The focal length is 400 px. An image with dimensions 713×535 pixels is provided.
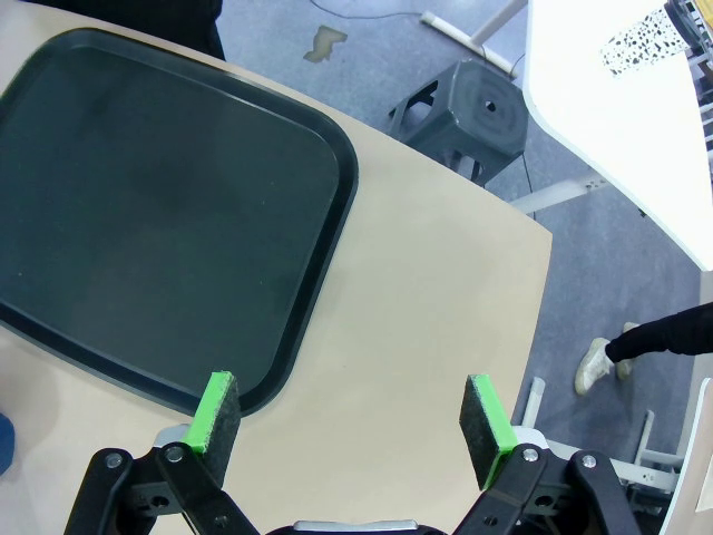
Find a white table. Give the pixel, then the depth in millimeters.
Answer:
(624, 124), 521 millimeters

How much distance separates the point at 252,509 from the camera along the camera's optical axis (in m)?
0.292

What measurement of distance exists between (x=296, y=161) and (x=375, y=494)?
0.302m

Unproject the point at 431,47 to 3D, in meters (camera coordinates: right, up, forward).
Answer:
(0.288, 0.884, 1.380)

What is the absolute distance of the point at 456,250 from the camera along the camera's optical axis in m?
0.379

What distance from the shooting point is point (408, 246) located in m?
0.362

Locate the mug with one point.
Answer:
[3,440]

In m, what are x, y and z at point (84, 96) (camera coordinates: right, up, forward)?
(-0.242, 0.158, 0.274)

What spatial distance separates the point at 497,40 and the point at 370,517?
1.798 m

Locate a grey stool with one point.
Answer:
[479,106]

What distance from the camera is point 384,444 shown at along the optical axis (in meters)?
0.336

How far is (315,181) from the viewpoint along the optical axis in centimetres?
33.6

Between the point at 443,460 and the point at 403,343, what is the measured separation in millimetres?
124

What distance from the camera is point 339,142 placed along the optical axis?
0.338 metres

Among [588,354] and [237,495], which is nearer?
[237,495]

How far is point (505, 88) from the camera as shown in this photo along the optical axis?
1.020m

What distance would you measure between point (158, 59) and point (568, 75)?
0.532 metres

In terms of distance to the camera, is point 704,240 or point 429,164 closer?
point 429,164

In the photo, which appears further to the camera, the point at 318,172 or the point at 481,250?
the point at 481,250

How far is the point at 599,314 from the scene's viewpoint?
155.9 cm
